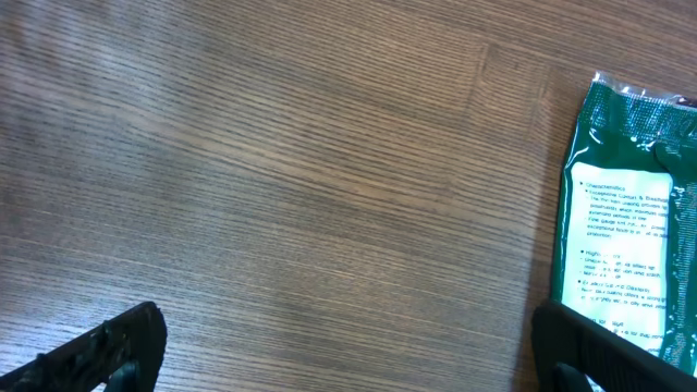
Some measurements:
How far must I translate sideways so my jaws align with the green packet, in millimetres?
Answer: right 141 mm
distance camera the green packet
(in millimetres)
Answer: 177 mm
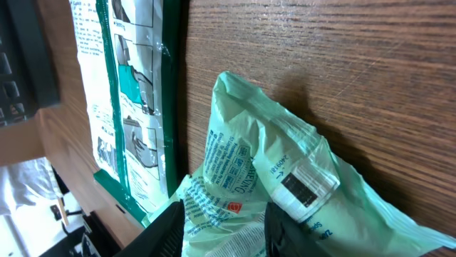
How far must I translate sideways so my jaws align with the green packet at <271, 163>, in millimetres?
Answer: right 16 mm
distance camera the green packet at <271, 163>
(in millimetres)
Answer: 77 mm
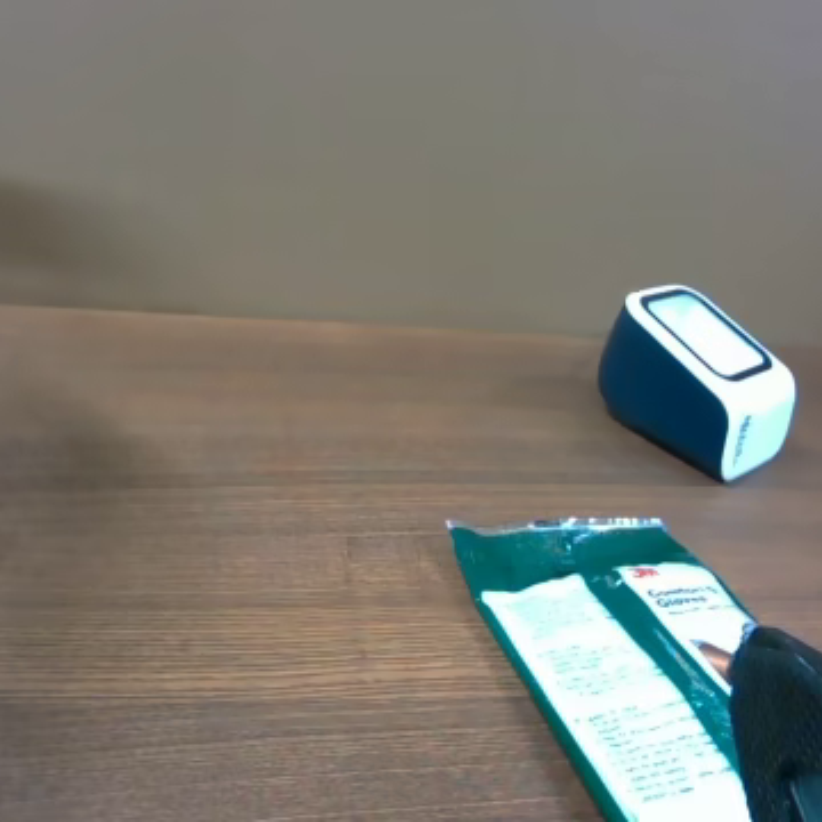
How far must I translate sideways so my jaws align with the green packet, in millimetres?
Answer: right 120 mm
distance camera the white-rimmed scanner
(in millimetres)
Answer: 465 mm
